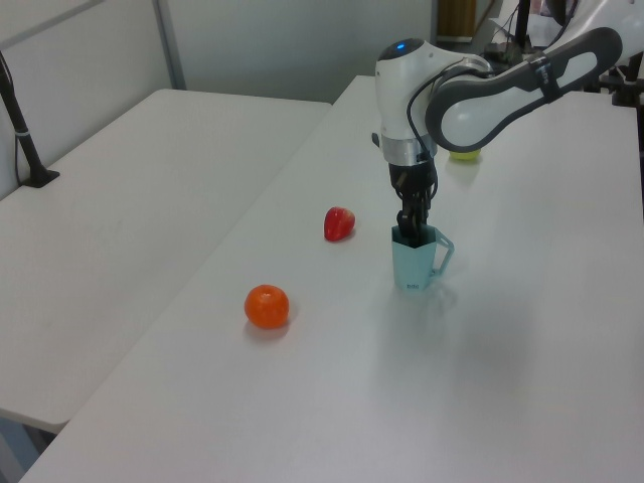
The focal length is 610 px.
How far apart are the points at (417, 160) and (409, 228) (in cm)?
12.1
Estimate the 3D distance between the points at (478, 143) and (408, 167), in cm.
18.4
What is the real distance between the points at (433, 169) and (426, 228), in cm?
13.8
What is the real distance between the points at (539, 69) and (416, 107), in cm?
18.8
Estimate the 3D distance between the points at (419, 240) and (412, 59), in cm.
32.6
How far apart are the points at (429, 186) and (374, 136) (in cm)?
12.6
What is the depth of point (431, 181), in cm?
100.0
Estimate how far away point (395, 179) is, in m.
1.001
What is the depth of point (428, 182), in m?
0.996
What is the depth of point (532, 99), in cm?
80.4
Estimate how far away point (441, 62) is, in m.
0.890
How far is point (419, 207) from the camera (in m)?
1.031
